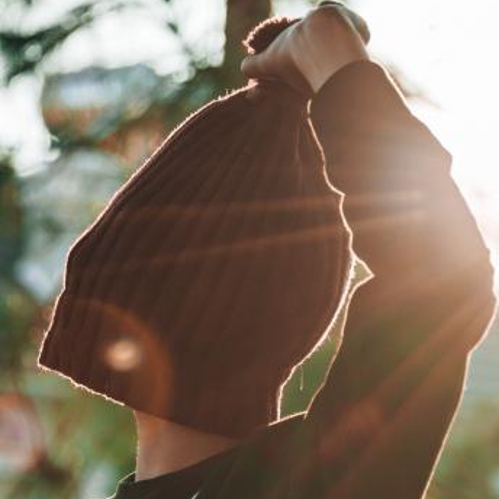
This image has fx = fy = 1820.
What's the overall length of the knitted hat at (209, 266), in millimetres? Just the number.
320
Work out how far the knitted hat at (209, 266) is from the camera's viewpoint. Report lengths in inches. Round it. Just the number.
53
